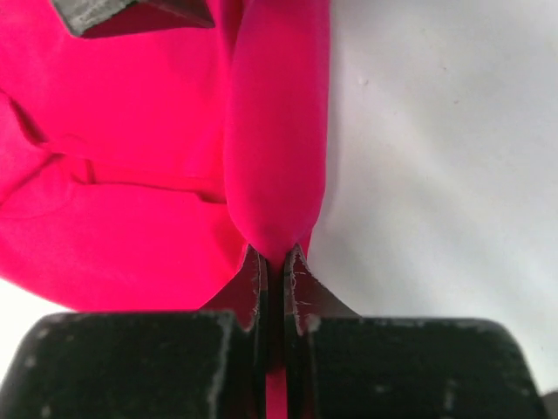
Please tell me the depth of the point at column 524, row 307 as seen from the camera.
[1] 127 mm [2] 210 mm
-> 1
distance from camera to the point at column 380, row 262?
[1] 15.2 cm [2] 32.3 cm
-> 1
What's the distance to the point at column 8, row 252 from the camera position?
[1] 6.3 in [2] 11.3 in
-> 2
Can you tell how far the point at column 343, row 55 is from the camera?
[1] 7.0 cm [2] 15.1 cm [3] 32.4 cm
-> 2
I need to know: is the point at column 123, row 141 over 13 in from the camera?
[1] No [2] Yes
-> 1
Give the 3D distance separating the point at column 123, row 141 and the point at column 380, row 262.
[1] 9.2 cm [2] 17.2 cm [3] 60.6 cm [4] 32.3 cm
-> 2
